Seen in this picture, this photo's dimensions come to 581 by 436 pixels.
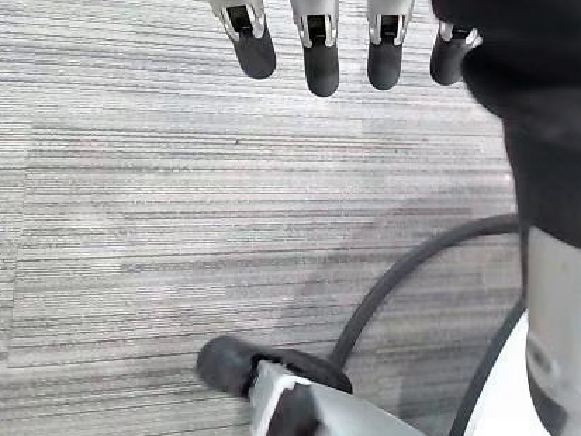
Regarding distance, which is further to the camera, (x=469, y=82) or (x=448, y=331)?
(x=448, y=331)

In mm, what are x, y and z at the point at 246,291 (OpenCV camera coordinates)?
(-54, 95, 582)

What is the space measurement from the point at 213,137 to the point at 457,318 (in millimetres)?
426

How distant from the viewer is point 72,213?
584 millimetres

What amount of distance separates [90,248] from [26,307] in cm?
9.3

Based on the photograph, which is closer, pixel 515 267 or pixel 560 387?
pixel 560 387

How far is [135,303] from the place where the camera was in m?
0.576

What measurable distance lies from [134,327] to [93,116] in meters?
0.275

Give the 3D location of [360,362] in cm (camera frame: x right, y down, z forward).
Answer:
(9.6, 19.1, 57.6)

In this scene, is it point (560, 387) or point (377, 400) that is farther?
point (377, 400)

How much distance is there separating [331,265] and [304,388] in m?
0.331

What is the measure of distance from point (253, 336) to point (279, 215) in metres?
0.159

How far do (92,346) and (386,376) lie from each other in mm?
365

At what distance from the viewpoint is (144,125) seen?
0.598m

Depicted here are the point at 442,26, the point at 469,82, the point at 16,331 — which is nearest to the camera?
the point at 469,82

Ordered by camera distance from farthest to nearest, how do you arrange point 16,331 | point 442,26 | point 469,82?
point 16,331, point 442,26, point 469,82

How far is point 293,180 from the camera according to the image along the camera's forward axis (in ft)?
1.968

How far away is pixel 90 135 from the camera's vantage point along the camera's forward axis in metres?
0.594

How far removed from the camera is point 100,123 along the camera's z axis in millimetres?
596

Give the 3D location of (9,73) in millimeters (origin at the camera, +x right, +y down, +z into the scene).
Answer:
(-353, -186, 599)

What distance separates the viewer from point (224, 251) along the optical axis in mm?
586

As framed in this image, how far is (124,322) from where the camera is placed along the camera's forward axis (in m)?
0.573

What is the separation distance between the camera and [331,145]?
60.8 cm
